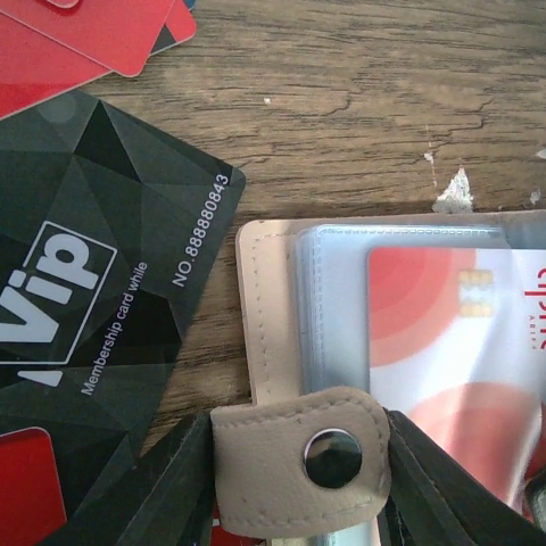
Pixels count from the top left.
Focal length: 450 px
Camera directions only: what left/right, up/down and forward/back move takes the black plastic VIP card near [60, 296] to the white-and-red plastic card near [471, 341]? [mm]
90 right, then 12 down, then 21 forward
in the image, relative to the beige folding card holder near [265, 330], is the black plastic VIP card near [60, 296] left or right?
left
Down or up — which way should the gripper shift in the frame to retreat from the beige folding card holder near [265, 330]?
down
